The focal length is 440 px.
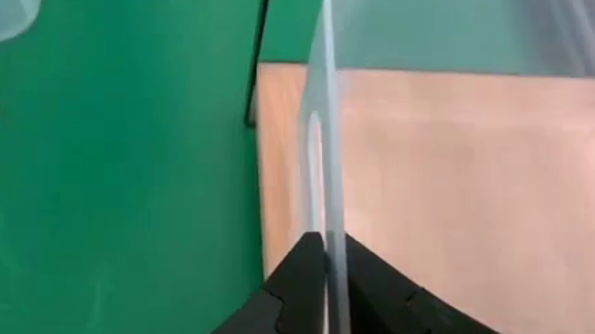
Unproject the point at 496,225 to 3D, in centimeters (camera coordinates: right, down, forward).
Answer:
(8.4, 2.5, 18.9)

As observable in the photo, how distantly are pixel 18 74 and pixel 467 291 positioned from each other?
9.85 inches

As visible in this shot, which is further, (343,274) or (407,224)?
(407,224)

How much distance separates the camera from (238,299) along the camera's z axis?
207 mm

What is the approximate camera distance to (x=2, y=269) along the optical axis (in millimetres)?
193

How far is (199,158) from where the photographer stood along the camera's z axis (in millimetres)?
235

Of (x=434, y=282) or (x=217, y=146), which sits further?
(x=217, y=146)

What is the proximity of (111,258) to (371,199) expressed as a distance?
12.4 centimetres

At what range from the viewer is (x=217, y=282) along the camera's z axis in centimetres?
20.9

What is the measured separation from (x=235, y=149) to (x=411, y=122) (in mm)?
95

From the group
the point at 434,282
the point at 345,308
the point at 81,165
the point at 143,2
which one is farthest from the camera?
the point at 143,2

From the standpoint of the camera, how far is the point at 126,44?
0.258 m

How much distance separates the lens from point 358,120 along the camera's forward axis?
194 mm

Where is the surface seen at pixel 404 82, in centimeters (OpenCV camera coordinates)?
(4.9, -3.8, 20.4)

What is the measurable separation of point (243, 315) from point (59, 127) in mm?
206

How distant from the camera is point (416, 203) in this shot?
0.612ft

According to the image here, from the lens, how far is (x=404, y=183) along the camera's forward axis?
0.619 ft

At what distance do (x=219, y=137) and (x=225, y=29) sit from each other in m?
0.077

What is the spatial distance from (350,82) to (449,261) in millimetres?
87

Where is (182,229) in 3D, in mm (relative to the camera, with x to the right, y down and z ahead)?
(-57, 31, 217)

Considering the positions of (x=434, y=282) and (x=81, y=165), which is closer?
(x=434, y=282)

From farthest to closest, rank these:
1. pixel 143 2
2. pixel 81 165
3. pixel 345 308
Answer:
pixel 143 2 → pixel 81 165 → pixel 345 308

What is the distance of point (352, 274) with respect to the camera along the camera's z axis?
0.267 ft
